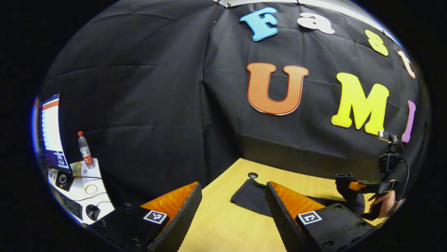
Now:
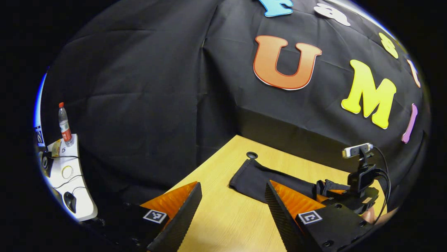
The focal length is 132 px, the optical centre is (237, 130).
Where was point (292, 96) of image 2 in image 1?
[284, 120]
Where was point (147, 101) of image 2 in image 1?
[159, 131]
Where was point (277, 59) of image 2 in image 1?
[268, 86]
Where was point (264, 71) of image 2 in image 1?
[257, 99]
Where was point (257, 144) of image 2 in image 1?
[258, 165]
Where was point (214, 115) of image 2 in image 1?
[219, 141]
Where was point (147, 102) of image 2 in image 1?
[159, 133]
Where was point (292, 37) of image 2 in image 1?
[280, 60]
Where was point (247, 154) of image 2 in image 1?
[248, 174]
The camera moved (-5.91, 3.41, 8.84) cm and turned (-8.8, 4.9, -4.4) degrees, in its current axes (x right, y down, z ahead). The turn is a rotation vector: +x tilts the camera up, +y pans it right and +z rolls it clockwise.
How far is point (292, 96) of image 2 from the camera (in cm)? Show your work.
Match in image 1: (284, 120)
Lens distortion: too large to triangulate
Estimated depth ~ 54.2 cm
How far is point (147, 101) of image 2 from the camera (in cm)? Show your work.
Match in image 1: (159, 131)
Lens distortion: too large to triangulate
Estimated depth ~ 49.5 cm
